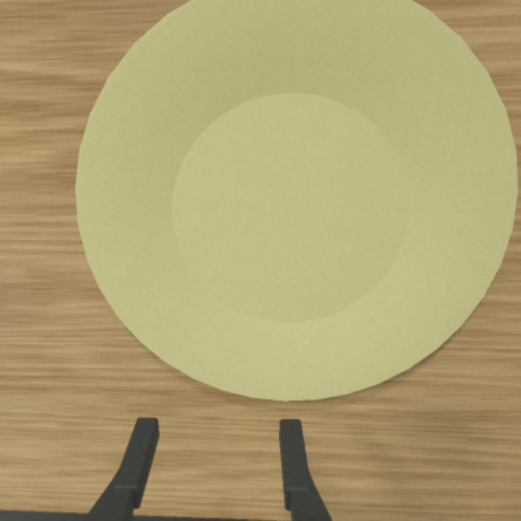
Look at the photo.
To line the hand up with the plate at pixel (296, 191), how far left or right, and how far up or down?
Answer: 1.4 in right, 2.2 in up
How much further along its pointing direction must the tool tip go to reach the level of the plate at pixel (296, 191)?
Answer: 4.8 in
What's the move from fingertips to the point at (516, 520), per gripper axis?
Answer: 8.5 in right, 7.9 in down, 4.8 in forward
